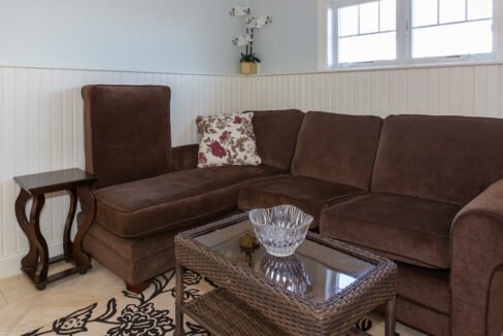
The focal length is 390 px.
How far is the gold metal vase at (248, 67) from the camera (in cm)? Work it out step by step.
Edge pixels: (239, 68), (257, 68)
True size ≈ 16.0 cm
Size in pixels = 257 − 239 = 18 px
Depth = focal length × true size ÷ size in pixels = 390 × 16.0 ÷ 18 = 346.7 cm
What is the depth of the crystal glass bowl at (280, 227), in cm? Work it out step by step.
Edge pixels: (249, 219), (313, 219)
True size ≈ 23.5 cm
Size in pixels = 313 − 249 = 64 px
Depth = focal length × true size ÷ size in pixels = 390 × 23.5 ÷ 64 = 143.2 cm
